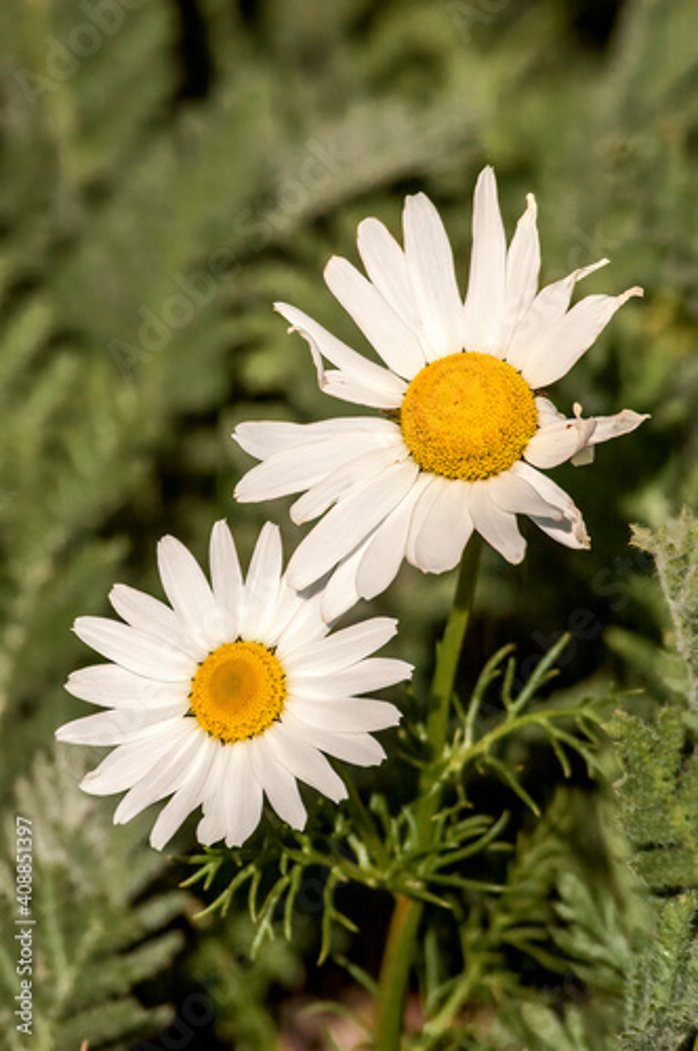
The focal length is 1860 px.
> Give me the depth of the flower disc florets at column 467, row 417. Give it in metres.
0.184 metres
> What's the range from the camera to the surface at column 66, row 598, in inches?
10.8 inches
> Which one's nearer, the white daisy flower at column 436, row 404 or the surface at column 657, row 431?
The white daisy flower at column 436, row 404
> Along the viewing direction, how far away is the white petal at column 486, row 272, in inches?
7.7 inches
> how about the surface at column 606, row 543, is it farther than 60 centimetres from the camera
No
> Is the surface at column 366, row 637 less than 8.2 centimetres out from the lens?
No
